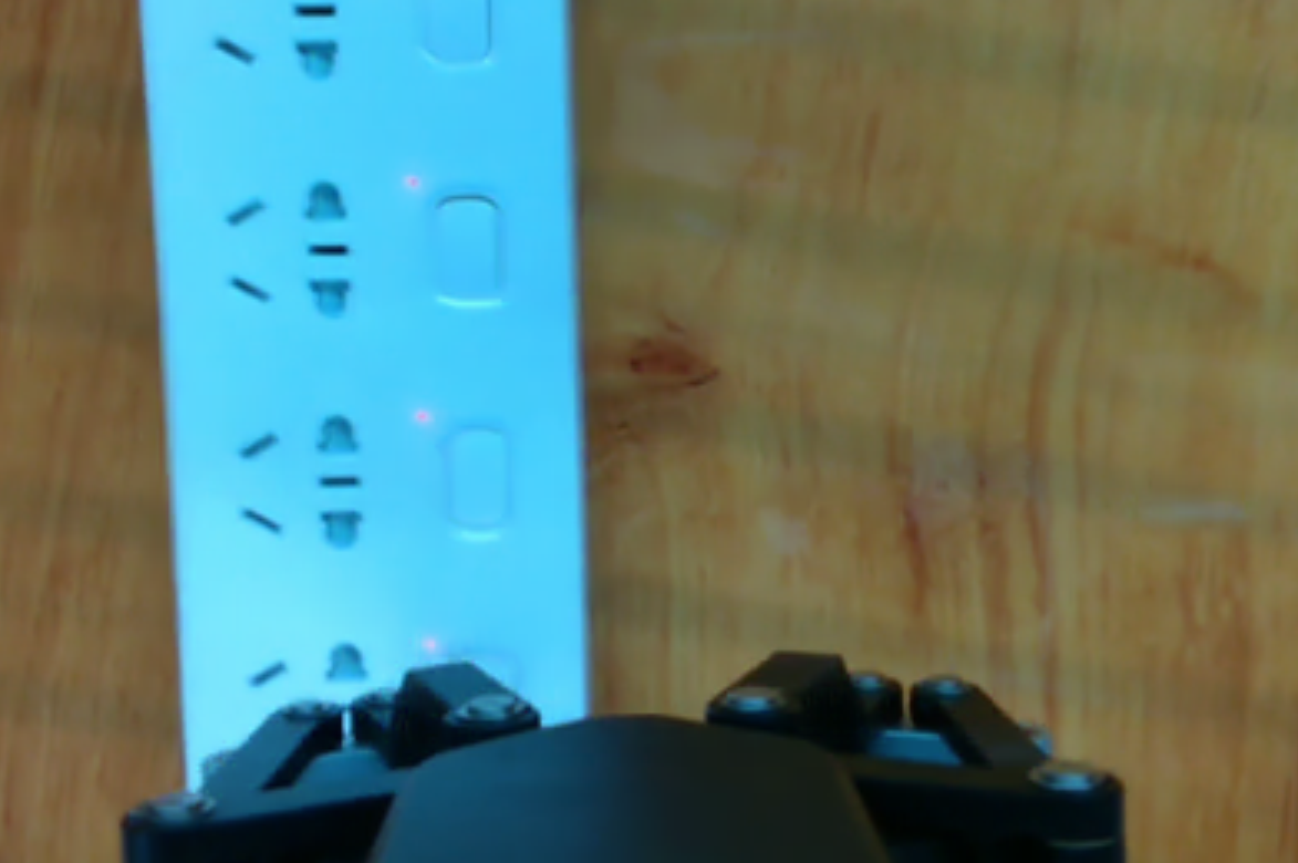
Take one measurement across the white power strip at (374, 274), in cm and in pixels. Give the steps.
Actual size ≈ 7.4 cm
Endpoints: (161, 288), (572, 263)
Size in pixels = √((572 - 161)² + (288 - 263)²) = 412 px
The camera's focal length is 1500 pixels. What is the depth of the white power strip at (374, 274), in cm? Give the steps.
Distance from the camera = focal length · actual size / size in pixels = 1500 · 7.4 / 412 = 26.9 cm
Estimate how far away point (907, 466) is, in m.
0.304
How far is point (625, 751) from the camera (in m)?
0.127
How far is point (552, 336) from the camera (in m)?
0.273
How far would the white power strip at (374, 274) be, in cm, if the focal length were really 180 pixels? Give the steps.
Distance from the camera = focal length · actual size / size in pixels = 180 · 7.4 / 412 = 3.2 cm
